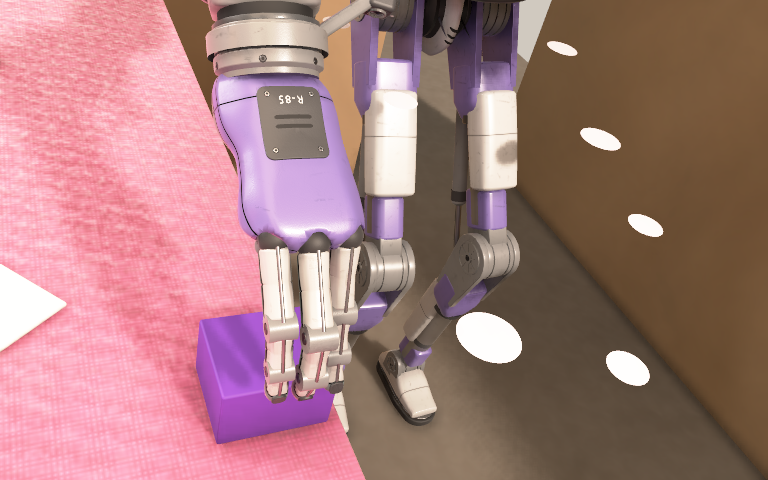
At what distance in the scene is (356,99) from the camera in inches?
42.62

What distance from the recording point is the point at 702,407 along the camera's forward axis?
171.4 cm

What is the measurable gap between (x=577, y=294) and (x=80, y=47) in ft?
4.832

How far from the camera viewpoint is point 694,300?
1.714 meters

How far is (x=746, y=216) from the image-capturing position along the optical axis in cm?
156.8

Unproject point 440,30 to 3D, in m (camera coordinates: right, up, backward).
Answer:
(0.086, 0.319, -1.078)

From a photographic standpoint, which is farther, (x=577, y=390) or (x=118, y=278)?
(x=577, y=390)

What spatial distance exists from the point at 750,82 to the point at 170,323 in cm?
143.3

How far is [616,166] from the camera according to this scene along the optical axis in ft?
6.255

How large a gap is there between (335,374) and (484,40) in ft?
3.006

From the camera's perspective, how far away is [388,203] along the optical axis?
1.081 metres

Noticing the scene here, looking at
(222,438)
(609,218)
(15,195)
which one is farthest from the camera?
(609,218)

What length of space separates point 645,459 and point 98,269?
1343mm

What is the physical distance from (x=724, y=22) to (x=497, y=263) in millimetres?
869

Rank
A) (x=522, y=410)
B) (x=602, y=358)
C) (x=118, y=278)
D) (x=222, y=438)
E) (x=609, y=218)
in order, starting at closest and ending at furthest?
(x=222, y=438)
(x=118, y=278)
(x=522, y=410)
(x=602, y=358)
(x=609, y=218)

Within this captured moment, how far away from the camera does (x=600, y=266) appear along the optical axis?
199.4 cm

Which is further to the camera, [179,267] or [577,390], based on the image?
[577,390]

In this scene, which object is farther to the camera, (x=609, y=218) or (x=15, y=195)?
(x=609, y=218)

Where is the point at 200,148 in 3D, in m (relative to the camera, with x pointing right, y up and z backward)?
(-0.191, 0.095, -0.737)

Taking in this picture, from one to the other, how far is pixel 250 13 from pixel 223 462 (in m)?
0.283

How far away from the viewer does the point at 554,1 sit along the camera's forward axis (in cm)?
207.2

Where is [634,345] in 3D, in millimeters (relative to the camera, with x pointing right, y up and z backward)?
(650, -274, -1837)

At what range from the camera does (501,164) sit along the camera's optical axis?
3.752 ft
